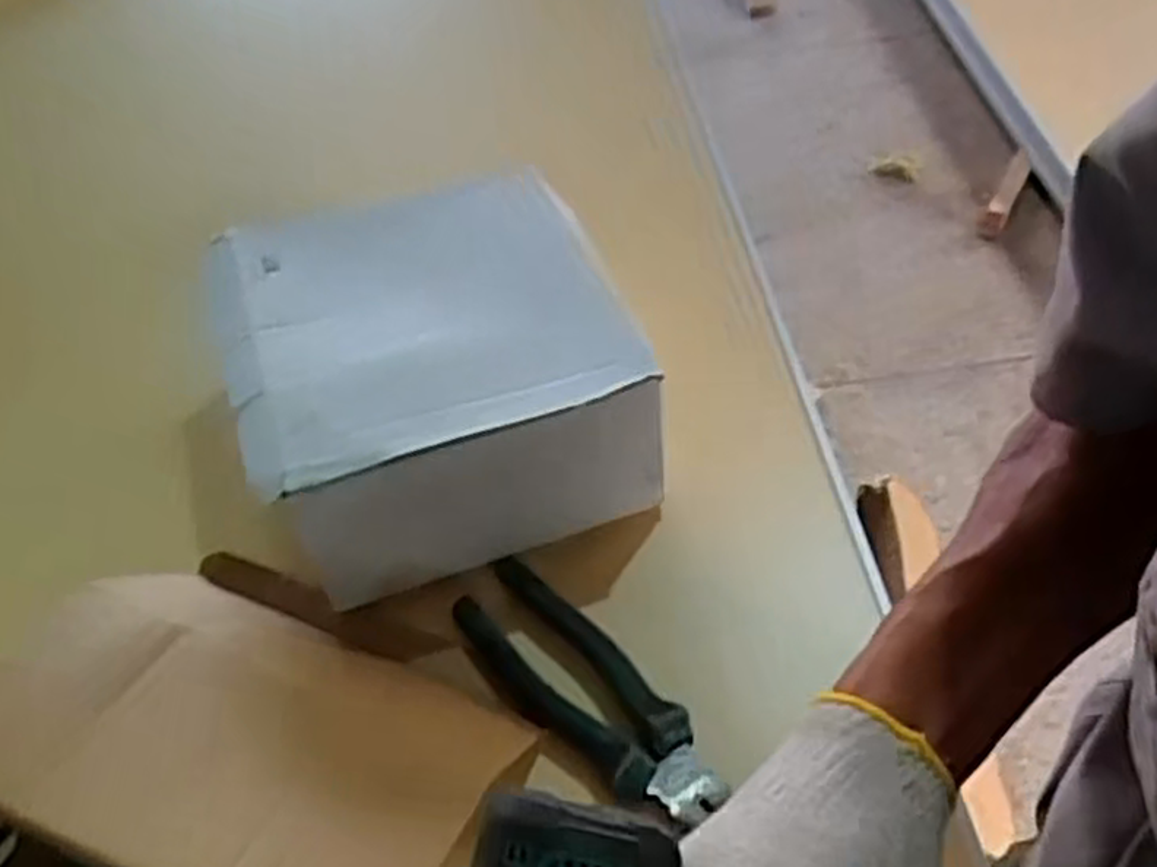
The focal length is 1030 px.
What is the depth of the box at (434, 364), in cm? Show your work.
Edge pixels: (238, 439), (653, 350)
Real size ≈ 24.6 cm
Size in pixels = sqrt((653 - 238)^2 + (439 - 350)^2) = 424 px
Depth = focal length * real size / size in pixels = 1030 * 24.6 / 424 = 59.8 cm
